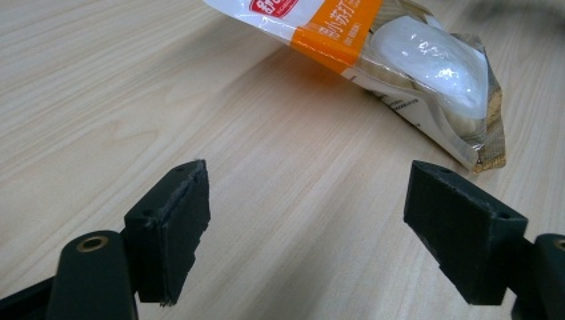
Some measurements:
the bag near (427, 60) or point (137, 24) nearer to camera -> The bag near (427, 60) is nearer.
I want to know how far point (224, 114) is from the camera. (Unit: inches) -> The depth is 7.0 inches.
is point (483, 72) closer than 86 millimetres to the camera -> No.
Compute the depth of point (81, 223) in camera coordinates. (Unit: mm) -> Estimated at 131 millimetres.
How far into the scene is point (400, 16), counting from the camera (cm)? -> 20.4 centimetres.
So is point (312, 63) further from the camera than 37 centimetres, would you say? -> No.
